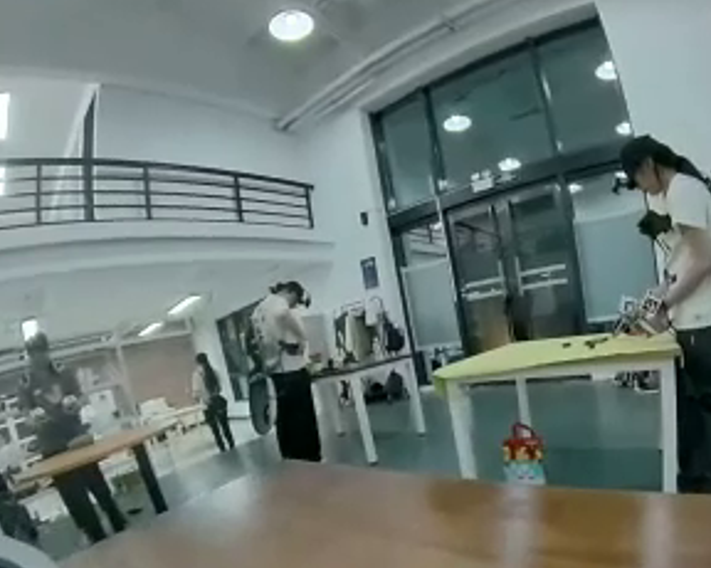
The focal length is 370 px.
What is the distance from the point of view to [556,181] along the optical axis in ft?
13.438

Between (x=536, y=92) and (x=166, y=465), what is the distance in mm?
6639

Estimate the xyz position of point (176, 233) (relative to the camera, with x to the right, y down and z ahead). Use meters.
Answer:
(-2.161, -0.678, 4.743)

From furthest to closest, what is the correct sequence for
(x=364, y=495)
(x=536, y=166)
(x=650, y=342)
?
1. (x=536, y=166)
2. (x=650, y=342)
3. (x=364, y=495)

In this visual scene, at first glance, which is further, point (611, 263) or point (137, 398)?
point (137, 398)

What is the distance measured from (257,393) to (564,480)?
2297 millimetres

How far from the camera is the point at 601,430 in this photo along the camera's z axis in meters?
2.274

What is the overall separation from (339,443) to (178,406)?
3.076 meters

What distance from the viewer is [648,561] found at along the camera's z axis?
172 millimetres

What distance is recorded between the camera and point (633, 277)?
3.455 metres

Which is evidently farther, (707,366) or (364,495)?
(707,366)

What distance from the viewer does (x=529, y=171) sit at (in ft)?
14.006

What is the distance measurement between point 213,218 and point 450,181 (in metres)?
3.148

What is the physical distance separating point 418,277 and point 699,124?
3.942m

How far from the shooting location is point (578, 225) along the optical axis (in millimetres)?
3925

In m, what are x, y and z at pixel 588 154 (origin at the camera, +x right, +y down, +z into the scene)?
(2.442, -1.603, 3.765)

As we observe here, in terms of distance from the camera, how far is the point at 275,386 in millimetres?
2778

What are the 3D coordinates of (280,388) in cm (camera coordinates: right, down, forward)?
(-58.4, 75.6, 280.1)

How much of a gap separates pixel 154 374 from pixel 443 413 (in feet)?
13.773

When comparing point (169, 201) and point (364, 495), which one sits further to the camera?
point (169, 201)

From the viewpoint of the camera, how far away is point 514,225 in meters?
4.493

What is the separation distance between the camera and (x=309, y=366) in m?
3.208

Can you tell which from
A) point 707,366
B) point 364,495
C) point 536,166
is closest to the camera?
point 364,495
